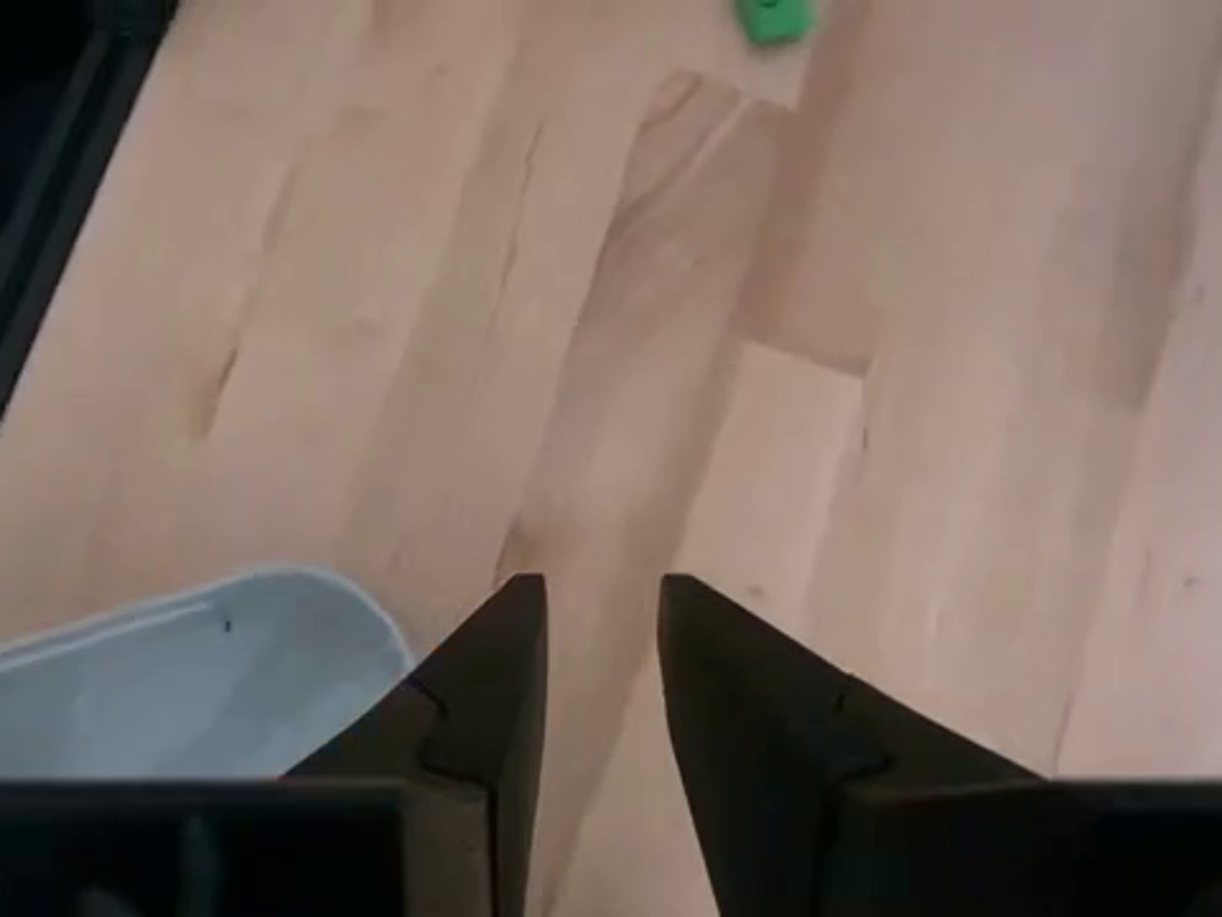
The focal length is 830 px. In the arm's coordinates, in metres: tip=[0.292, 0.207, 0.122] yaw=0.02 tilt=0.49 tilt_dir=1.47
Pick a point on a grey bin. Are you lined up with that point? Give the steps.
Grey bin: pixel (110, 676)
Where the gripper would land: (545, 587)
Error right in the image ≈ -0.123 m
Error up in the image ≈ -0.025 m
Image right, in the arm's axes = (cos(yaw), sin(yaw)) = (cos(0.02), sin(0.02)) = (1.000, 0.020)
Image up, in the arm's axes = (-sin(yaw), cos(yaw)) = (-0.020, 1.000)
Move = error right × image right + error up × image up = -0.123 × (1.000, 0.020) + (-0.025) × (-0.020, 1.000) = (-0.122, -0.027) m
New position = tip + move = (0.292, 0.207) + (-0.122, -0.027) = (0.170, 0.180) m
Length of the move = √((-0.122)² + (-0.027)²) = 0.125 m
Lined up (within 0.02 m)? 0.125 ≥ 0.02, so no
